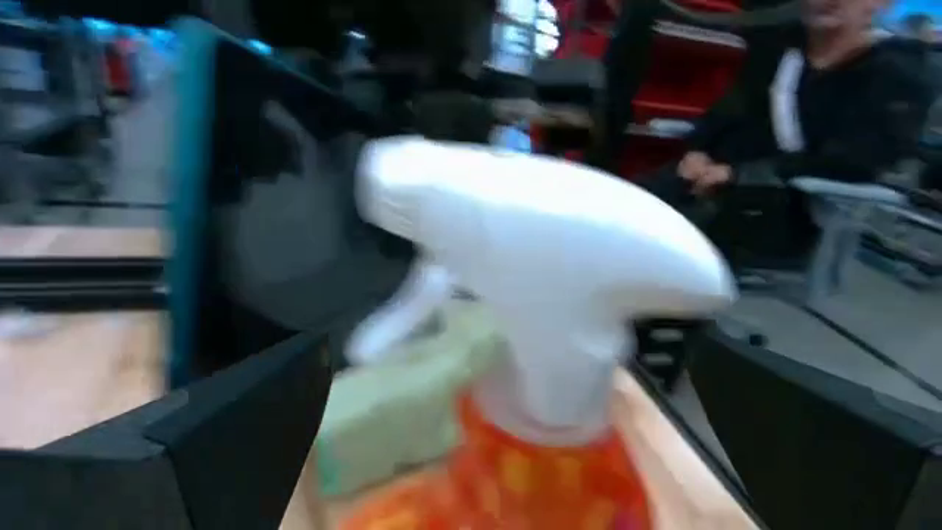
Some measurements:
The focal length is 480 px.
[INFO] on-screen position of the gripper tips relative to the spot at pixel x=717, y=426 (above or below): Above
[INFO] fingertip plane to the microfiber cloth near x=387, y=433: 16.9 cm
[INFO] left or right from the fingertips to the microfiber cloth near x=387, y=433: Left
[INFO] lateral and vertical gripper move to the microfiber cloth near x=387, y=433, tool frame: Left by 7.0 cm, down by 15.9 cm
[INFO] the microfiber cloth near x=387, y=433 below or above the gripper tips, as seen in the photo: Below
